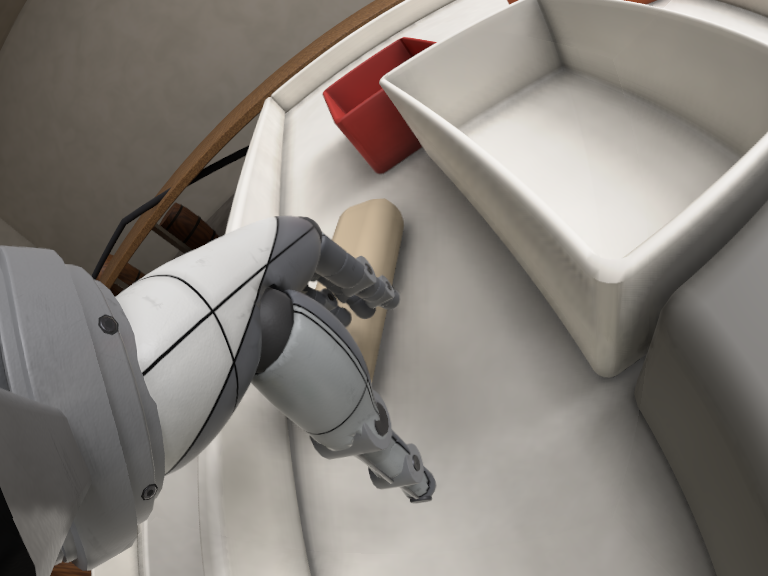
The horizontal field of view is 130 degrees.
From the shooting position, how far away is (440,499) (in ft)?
0.633

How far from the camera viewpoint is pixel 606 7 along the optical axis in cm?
19.2

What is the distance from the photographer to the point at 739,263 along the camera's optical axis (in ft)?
0.215

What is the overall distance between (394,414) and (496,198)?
0.172 meters

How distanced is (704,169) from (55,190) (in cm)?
552.4

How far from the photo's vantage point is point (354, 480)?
0.768ft

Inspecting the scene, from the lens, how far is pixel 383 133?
395mm

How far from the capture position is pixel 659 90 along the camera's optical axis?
0.210 meters

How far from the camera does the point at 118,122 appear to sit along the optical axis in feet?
8.953

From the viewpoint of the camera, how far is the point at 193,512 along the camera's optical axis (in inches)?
25.41

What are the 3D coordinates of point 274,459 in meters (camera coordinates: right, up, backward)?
(-0.093, -0.146, -0.253)

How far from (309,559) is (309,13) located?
3.943m

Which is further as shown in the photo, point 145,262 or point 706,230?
point 145,262

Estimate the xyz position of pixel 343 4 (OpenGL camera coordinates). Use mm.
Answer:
(-419, 2933, -2624)

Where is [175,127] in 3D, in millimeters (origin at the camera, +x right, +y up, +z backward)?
(-2376, 1829, -3047)

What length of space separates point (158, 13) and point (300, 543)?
421.0cm

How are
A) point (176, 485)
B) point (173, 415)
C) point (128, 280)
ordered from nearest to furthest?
point (173, 415), point (176, 485), point (128, 280)

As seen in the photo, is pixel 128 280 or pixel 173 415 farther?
pixel 128 280

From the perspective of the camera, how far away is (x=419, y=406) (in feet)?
0.789

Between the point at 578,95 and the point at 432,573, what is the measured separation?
47.1cm

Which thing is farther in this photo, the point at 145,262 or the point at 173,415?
the point at 145,262

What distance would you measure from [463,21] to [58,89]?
14.842ft

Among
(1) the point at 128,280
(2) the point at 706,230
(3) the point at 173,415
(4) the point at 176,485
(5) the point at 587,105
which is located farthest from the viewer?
(1) the point at 128,280
